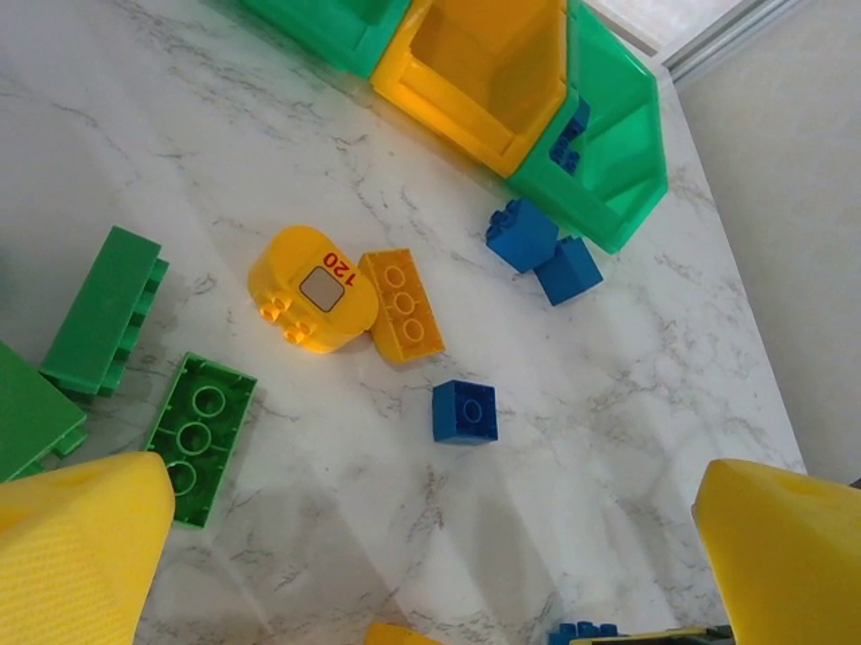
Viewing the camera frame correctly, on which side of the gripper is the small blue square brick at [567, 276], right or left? Right.
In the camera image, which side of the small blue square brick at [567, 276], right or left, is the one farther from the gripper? Right.
